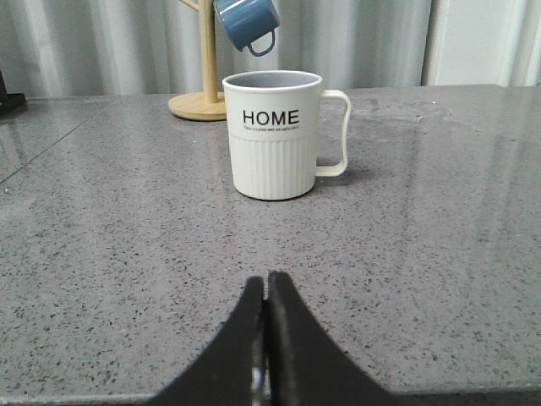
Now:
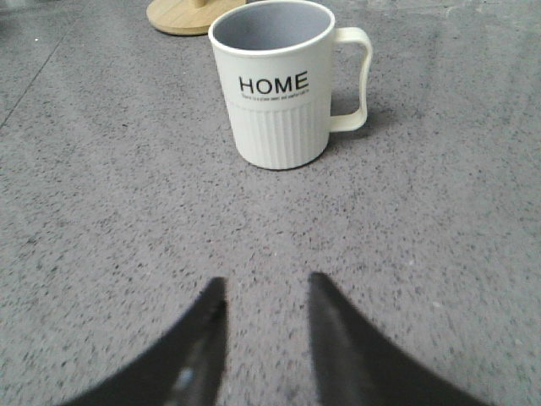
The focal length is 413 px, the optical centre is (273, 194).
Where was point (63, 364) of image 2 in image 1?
[50, 318]
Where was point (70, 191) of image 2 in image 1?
[80, 206]
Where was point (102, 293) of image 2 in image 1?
[97, 271]
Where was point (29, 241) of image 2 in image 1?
[36, 235]
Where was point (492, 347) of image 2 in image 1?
[452, 318]
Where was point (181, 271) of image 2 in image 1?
[173, 259]
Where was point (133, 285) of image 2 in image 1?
[127, 266]
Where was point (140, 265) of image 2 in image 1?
[136, 254]
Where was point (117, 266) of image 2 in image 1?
[114, 254]
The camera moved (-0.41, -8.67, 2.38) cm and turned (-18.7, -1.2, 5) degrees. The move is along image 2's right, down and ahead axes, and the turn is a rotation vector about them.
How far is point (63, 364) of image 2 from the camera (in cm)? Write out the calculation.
Same point in image 1: (50, 318)
Lens distortion: small
With the camera's turn undone = (50, 318) rotated by (18.7, 1.2, -5) degrees = (77, 197)
Parallax in y = 197 − 364 = -167 px
Pixels from centre = 197 − 194 = 3 px
Depth = (focal length × move down − pixels from centre × move ahead) ÷ parallax = (413 × (-8.67) − 3 × 2.38) ÷ (-167) = (-3580.71 − 7.14) ÷ (-167) = -3587.85 ÷ (-167) = 21.5 cm
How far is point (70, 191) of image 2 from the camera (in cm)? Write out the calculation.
Same point in image 1: (80, 206)
Lens distortion: small
With the camera's turn undone = (80, 206) rotated by (18.7, 1.2, -5) degrees = (79, 86)
Parallax in y = 86 − 191 = -105 px
Pixels from centre = 86 − 194 = -108 px
Depth = (focal length × move down − pixels from centre × move ahead) ÷ parallax = (413 × (-8.67) − (-108) × 2.38) ÷ (-105) = (-3580.71 − (-257.04)) ÷ (-105) = -3323.67 ÷ (-105) = 31.7 cm
